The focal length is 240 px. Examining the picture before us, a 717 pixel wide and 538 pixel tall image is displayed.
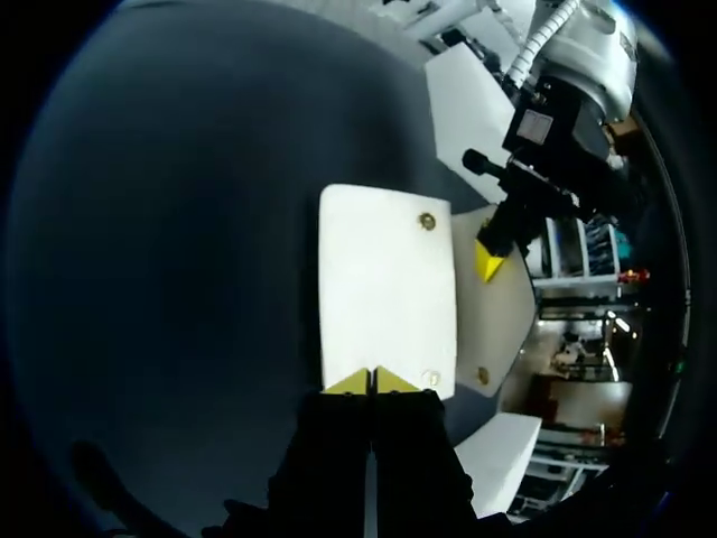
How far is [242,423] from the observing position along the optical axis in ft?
0.561

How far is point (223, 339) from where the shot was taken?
17.4 centimetres

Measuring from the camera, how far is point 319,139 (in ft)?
0.809

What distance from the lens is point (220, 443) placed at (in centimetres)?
15.2

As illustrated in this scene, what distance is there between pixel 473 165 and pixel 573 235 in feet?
8.696

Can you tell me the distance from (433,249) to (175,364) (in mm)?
261

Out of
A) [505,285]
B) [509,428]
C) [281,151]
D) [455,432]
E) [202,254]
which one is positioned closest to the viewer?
[202,254]

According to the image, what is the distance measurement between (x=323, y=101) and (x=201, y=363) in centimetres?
33.4

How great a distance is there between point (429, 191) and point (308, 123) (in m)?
0.225

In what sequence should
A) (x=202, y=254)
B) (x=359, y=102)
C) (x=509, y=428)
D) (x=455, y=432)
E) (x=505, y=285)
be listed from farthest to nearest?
(x=509, y=428) > (x=455, y=432) > (x=359, y=102) > (x=505, y=285) > (x=202, y=254)

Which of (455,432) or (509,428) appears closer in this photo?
(455,432)

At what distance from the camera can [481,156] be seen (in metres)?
0.127

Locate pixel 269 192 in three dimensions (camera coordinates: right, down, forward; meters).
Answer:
(-0.099, -0.085, 0.209)

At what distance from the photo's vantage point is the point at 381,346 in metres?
0.194

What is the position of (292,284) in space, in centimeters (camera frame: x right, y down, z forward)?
(-7.4, 0.5, 22.1)

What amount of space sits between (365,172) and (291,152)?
0.337ft

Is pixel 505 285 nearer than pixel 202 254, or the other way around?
pixel 202 254

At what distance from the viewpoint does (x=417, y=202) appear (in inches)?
8.80

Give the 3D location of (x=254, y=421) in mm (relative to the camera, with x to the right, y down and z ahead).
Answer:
(-110, 137, 179)

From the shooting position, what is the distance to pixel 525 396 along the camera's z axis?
3041 millimetres

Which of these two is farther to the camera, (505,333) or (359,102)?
(359,102)

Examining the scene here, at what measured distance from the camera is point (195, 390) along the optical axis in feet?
0.489

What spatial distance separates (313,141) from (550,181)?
0.247 m
